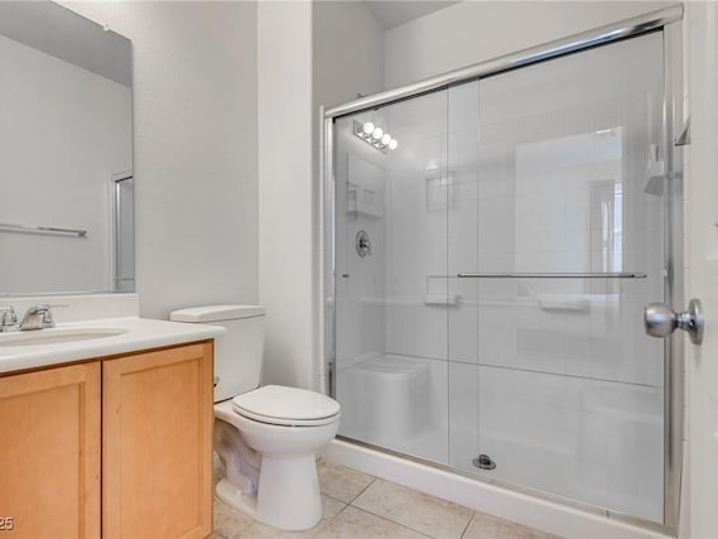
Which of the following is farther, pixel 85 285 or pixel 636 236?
pixel 636 236

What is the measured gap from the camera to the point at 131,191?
1.54 meters

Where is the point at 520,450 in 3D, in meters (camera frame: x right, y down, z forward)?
(0.82, 0.92, 1.97)

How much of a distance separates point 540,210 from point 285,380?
1690mm

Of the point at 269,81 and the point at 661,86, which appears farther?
the point at 269,81

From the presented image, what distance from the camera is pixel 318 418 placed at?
1364mm

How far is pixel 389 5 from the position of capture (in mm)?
2470

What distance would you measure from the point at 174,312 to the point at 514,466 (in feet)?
5.72

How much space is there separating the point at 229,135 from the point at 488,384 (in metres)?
1.98

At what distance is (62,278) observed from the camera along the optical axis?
1.36 meters

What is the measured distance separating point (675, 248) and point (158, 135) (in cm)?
204

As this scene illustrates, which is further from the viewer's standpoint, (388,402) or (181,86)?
(388,402)

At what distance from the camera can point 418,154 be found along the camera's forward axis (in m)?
2.35

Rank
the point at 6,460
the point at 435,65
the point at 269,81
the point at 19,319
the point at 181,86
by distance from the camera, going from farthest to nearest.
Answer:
1. the point at 435,65
2. the point at 269,81
3. the point at 181,86
4. the point at 19,319
5. the point at 6,460

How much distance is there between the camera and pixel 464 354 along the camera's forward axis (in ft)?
7.37

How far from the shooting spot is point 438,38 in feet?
8.30

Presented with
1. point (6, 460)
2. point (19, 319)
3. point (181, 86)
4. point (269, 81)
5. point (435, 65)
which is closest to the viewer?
point (6, 460)

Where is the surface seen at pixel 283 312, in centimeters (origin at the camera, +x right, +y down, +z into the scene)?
(-41, 23, 205)

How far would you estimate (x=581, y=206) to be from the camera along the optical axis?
2.02m

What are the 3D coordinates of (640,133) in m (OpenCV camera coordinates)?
(1.29, -0.63, 1.80)

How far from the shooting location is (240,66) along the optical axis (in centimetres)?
202

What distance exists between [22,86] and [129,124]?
1.12 ft

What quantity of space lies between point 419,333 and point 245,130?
5.21ft
